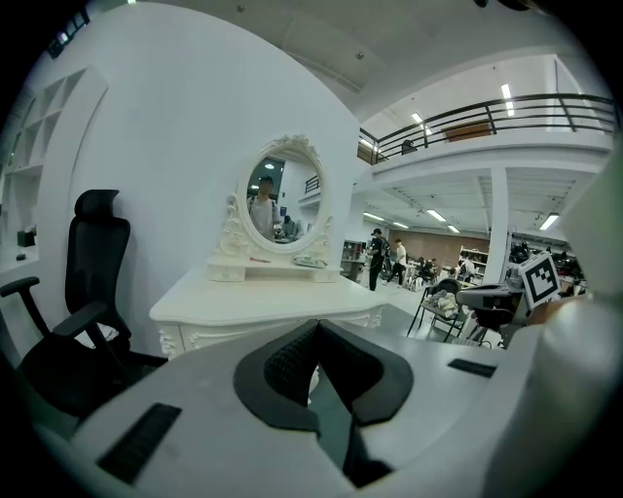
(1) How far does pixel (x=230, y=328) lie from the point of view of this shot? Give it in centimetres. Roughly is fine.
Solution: 37 cm.
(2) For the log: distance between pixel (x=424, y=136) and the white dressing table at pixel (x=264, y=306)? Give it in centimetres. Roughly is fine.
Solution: 367 cm.
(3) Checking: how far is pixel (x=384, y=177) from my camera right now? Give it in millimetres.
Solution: 2823 mm.
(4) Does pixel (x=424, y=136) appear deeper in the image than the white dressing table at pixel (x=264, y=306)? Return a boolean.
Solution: True
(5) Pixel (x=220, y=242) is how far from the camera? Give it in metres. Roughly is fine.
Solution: 0.66 m.
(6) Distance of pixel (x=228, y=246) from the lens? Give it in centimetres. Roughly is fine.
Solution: 68 cm.
